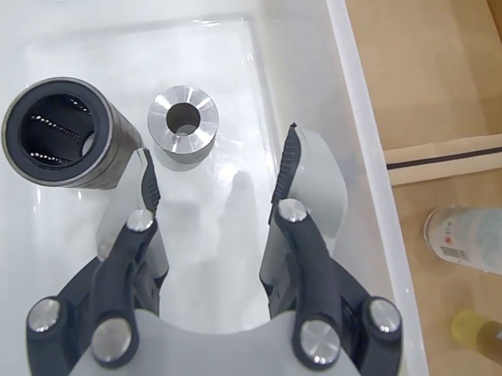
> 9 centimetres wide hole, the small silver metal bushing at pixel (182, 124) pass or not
Yes.
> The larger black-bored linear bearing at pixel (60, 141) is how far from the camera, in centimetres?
14.9 centimetres.
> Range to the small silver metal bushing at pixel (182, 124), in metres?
0.162 metres.
